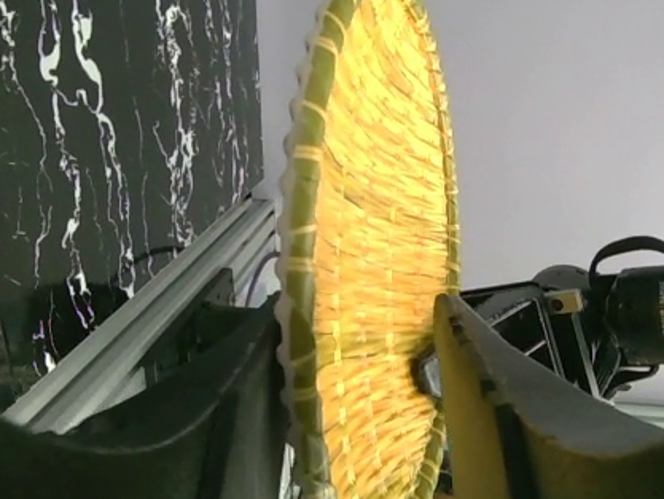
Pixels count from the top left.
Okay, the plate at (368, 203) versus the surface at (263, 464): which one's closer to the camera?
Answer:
The surface at (263, 464)
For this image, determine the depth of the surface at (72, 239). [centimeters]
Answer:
41.2 centimeters
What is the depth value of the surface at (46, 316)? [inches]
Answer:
15.4 inches
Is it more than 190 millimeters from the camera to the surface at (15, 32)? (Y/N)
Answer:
Y
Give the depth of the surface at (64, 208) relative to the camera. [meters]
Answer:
0.402 meters
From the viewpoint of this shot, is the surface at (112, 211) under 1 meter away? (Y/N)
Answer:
Y
